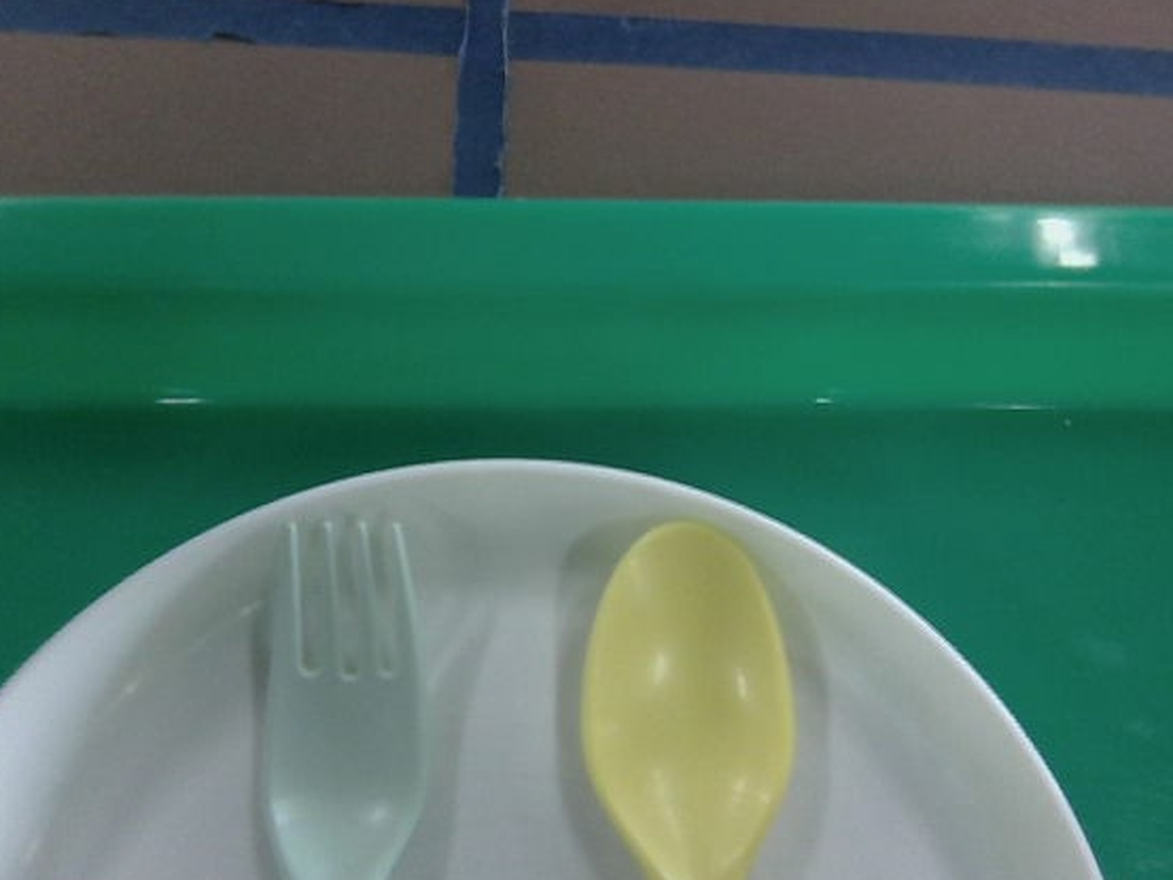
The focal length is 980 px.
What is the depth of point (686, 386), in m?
0.170
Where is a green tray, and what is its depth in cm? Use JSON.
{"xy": [1034, 412], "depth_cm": 17.8}
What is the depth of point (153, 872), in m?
0.152
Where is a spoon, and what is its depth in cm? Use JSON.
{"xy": [688, 719], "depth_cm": 15.2}
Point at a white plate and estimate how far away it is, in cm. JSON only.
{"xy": [923, 878], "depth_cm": 15.7}
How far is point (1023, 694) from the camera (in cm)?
17.2
